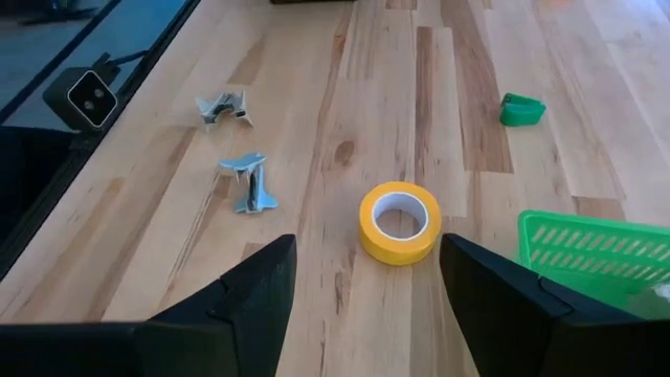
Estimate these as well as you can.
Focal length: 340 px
Find the yellow tape roll in the camera frame (x right, y down, z forward) and report its coordinates in cm. -> (4.1, 0.5, 26.9)
